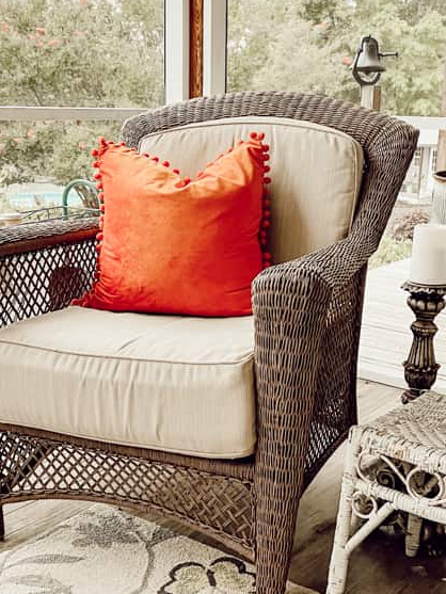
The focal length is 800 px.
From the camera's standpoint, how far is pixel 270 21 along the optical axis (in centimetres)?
325

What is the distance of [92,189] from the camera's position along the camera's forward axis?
2923 mm

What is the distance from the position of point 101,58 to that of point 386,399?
168cm

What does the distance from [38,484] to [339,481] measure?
874mm

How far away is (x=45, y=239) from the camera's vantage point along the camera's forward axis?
2.04 meters

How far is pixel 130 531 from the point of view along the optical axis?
1.98 meters

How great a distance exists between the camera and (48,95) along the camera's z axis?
2.94 meters

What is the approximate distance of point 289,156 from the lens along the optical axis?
7.06ft

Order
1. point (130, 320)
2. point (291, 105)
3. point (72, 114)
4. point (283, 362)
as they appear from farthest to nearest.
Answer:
point (72, 114), point (291, 105), point (130, 320), point (283, 362)

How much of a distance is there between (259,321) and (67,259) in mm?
784

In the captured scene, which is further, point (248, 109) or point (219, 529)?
point (248, 109)

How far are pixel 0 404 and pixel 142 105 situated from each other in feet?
5.76

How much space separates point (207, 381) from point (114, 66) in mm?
1905

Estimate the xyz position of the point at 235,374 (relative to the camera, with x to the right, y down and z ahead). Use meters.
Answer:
(0.02, 0.16, 1.59)

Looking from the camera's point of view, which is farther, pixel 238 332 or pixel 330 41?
pixel 330 41

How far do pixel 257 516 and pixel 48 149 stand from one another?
174cm

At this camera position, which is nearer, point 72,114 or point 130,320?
point 130,320

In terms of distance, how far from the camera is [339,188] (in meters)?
2.08

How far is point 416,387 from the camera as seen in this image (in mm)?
1882

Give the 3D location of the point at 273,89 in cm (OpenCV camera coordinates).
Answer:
(21, -85, 334)

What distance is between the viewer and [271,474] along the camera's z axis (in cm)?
162

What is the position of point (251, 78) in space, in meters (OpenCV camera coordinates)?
(0.12, -0.89, 3.33)

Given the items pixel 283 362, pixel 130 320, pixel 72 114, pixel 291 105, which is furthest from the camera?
pixel 72 114
